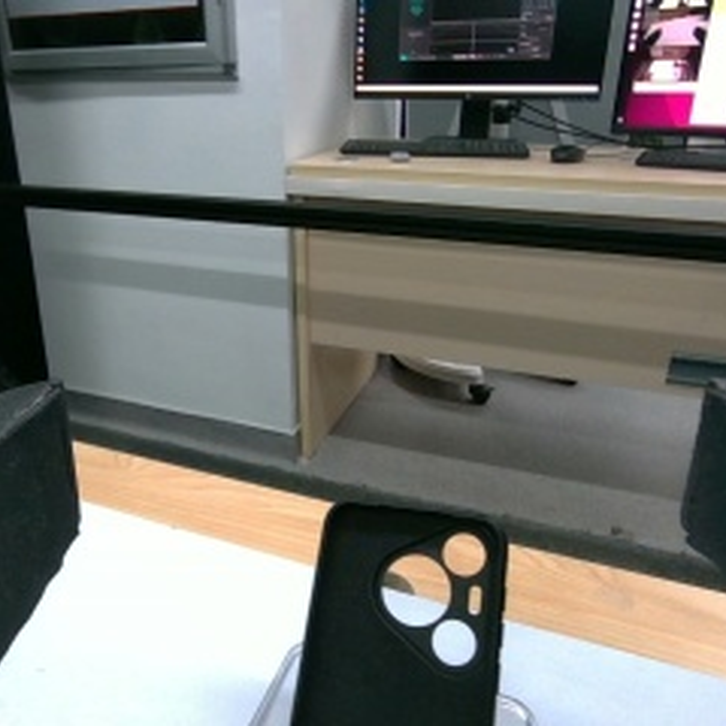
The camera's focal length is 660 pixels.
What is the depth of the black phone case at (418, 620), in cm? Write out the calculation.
Physical span ≈ 7.7 cm
Edge pixels: (310, 613), (500, 626)
Span in pixels = √((500 - 310)² + (626 - 613)²) = 190 px
Distance from the camera = focal length · physical span / span in pixels = 660 · 7.7 / 190 = 26.7 cm
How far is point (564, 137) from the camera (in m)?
1.79
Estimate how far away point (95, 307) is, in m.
1.76
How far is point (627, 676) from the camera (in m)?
0.35
